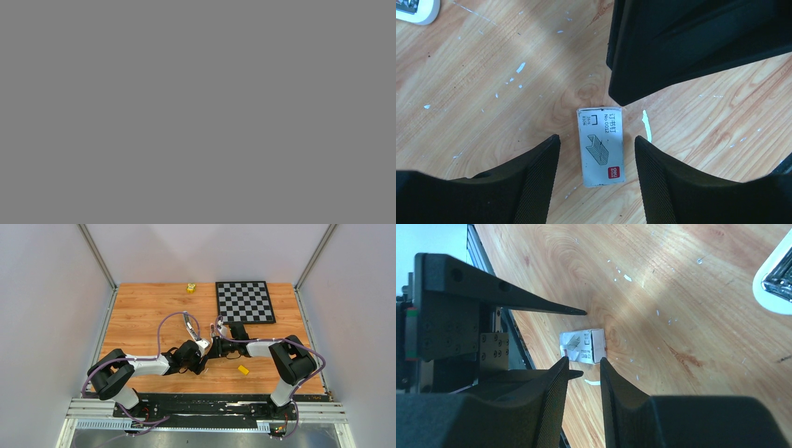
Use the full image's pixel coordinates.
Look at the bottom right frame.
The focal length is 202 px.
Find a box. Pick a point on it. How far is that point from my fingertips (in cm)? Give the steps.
Where the fingertips would meet: at (584, 361), depth: about 14.9 cm
Box: at (583, 346), depth: about 18.5 cm
Forward = object depth - fingertip depth = 18.5 - 14.9 = 3.6 cm
Right of the fingertips: about -0.3 cm
Down from the fingertips: about -0.9 cm
Total distance = sqrt(forward^2 + right^2 + down^2) = sqrt(3.6^2 + (-0.3)^2 + (-0.9)^2) = 3.7 cm
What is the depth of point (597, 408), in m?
0.204
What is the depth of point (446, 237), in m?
0.584
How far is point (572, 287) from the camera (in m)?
0.216
